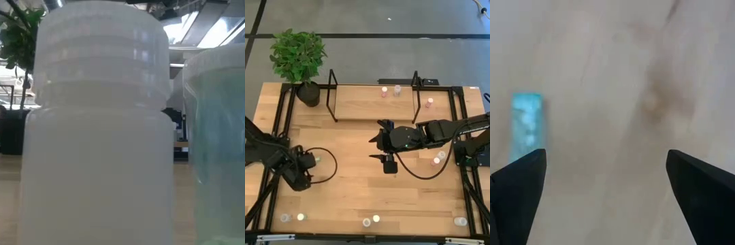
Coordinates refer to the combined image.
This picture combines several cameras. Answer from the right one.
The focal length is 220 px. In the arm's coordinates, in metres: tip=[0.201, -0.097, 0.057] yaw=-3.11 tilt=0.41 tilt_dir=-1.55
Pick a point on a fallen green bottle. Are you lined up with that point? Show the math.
Fallen green bottle: at (527, 128)
Going straight down, the gripper lands at: (598, 153)
Offset right in the image: about -0.058 m
Offset up in the image: about 0.021 m
Image right, in the arm's axes = (cos(yaw), sin(yaw)) = (cos(-3.11), sin(-3.11)) = (-1.000, -0.032)
Image up, in the arm's axes = (-sin(yaw), cos(yaw)) = (0.032, -1.000)
Move = offset right * image right + offset up * image up = -0.058 * (-1.000, -0.032) + 0.021 * (0.032, -1.000) = (0.059, -0.019) m
New position = tip + move = (0.201, -0.097) + (0.059, -0.019) = (0.260, -0.116) m
Distance to move = sqrt(0.059^2 + (-0.019)^2) = 0.062 m
Lined up (within 0.02 m)? 0.062 >= 0.02, so no
